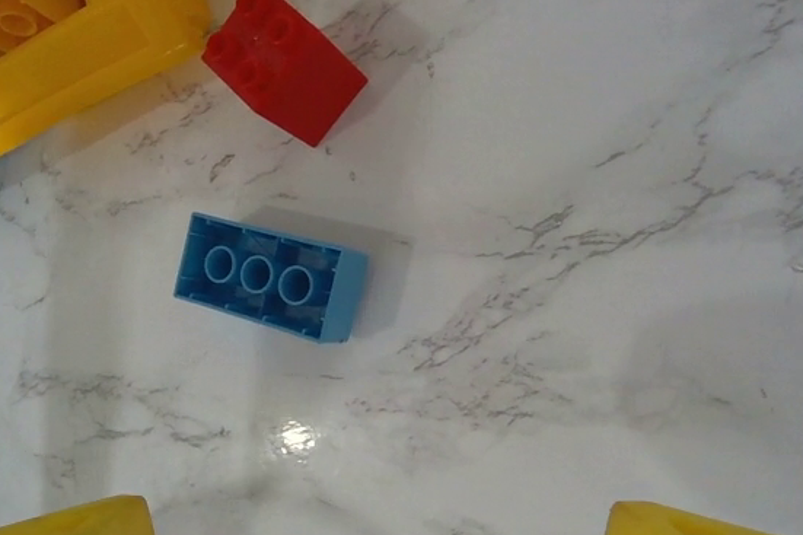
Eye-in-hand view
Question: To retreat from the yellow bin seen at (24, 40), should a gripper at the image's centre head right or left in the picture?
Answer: Right.

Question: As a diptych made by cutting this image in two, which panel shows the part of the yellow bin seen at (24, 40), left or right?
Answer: Left.

